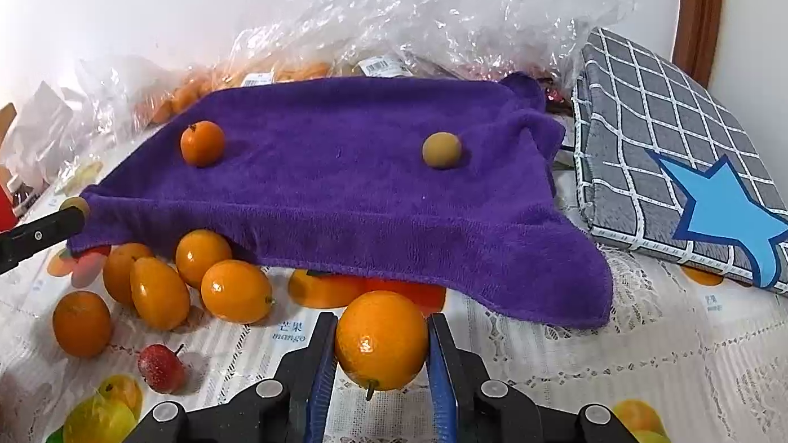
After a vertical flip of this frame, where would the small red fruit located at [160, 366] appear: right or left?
Left
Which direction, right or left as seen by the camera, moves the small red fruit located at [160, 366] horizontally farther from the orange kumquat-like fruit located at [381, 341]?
Left
